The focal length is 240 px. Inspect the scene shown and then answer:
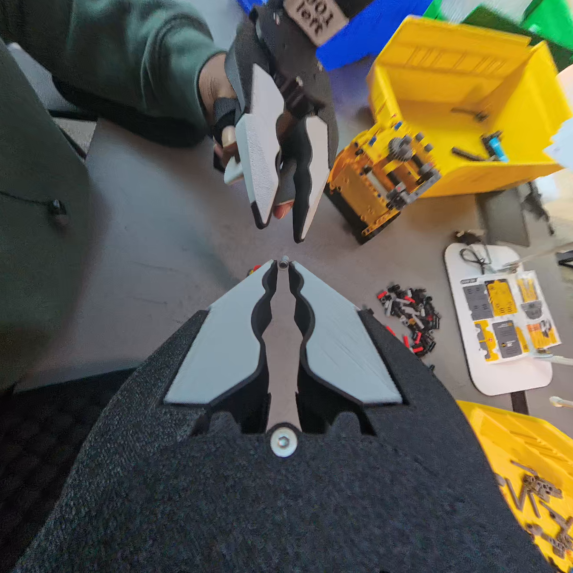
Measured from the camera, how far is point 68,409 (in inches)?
7.69

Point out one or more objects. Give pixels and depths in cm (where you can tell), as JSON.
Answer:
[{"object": "grey table", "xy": [155, 248], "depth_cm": 26.2}, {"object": "small grey pin", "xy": [283, 264]}, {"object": "green sleeve", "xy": [124, 62], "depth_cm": 23.0}, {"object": "yellow built model", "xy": [381, 179], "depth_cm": 26.8}, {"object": "instruction sheet", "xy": [508, 316], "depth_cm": 36.4}]

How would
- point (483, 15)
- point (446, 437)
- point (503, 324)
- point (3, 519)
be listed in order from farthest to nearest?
1. point (483, 15)
2. point (503, 324)
3. point (3, 519)
4. point (446, 437)

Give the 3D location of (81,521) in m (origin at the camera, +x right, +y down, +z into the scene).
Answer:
(-0.037, 0.042, 0.043)

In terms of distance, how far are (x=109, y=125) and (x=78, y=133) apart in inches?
2.78

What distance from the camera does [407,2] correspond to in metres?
0.366

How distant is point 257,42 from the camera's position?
155 mm

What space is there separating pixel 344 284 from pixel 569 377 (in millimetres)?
416

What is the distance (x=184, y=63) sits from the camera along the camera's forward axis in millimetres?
211

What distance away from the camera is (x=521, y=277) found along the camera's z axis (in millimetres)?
398

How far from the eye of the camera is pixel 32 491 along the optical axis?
7.06 inches

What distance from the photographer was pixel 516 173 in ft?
1.171

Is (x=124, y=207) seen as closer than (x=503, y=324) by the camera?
Yes

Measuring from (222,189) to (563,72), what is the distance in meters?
3.974

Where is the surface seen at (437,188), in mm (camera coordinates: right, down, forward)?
(223, -144, 354)

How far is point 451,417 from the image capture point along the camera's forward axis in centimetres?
6.0

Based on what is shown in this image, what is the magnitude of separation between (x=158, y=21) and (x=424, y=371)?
32.9 cm

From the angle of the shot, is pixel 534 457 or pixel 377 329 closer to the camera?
pixel 377 329
